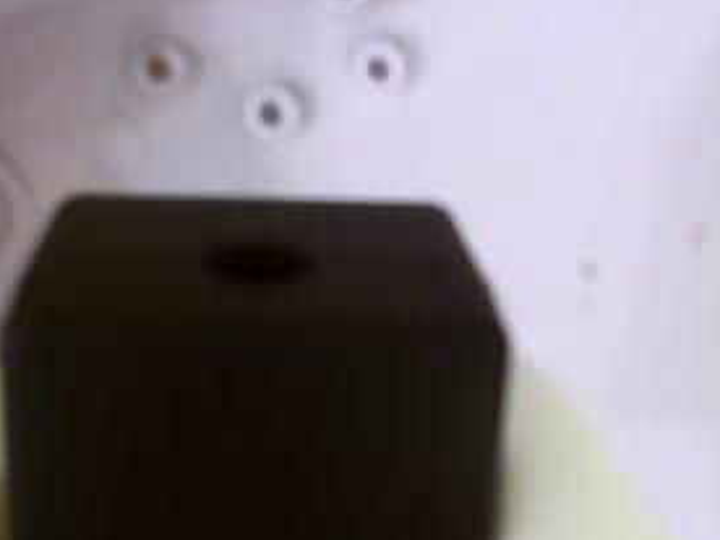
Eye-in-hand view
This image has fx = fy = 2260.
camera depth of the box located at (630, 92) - 0.203 metres
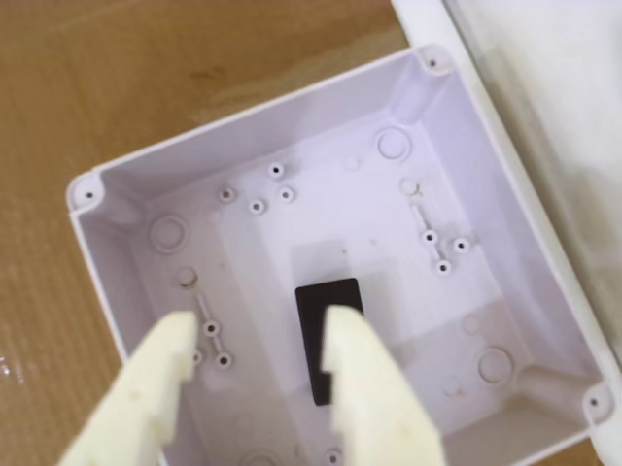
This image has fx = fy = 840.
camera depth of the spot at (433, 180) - 0.279 metres
